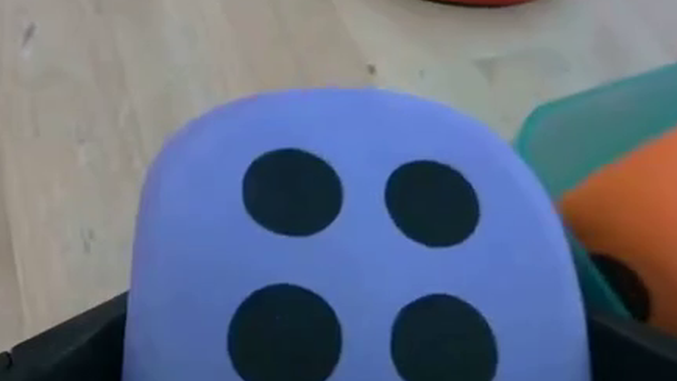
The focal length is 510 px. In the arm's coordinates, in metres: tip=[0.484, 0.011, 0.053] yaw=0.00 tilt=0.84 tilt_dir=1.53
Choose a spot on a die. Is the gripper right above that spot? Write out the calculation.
Die: pixel (351, 306)
Going straight down, the gripper lands at: (341, 310)
Error right in the image ≈ -0.002 m
Error up in the image ≈ -0.008 m
Image right, in the arm's axes = (cos(yaw), sin(yaw)) = (cos(0.00), sin(0.00)) = (1.000, 0.000)
Image up, in the arm's axes = (-sin(yaw), cos(yaw)) = (0.000, 1.000)
Move = error right × image right + error up × image up = -0.002 × (1.000, 0.000) + (-0.008) × (0.000, 1.000) = (-0.002, -0.008) m
Goal = tip + move = (0.484, 0.011) + (-0.002, -0.008) = (0.482, 0.003) m
Length of the move = √((-0.002)² + (-0.008)²) = 0.008 m
Lined up (within 0.02 m)? 0.008 < 0.02, so yes
